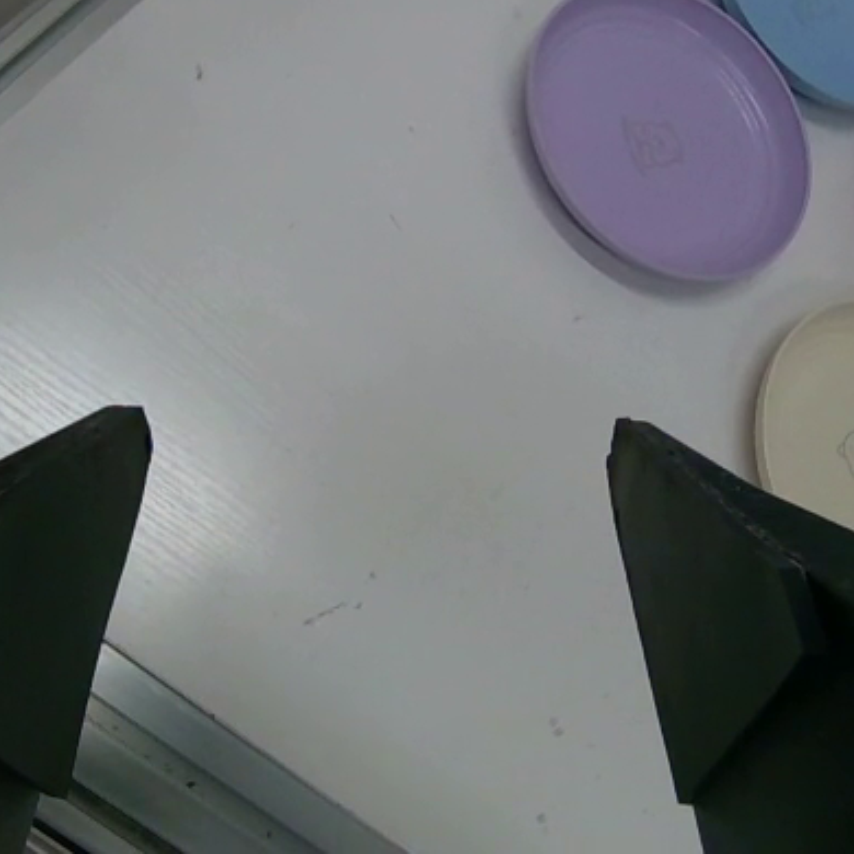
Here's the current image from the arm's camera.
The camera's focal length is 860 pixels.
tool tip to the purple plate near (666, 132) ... 44.1 cm
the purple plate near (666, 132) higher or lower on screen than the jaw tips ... higher
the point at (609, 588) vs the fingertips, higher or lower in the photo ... lower
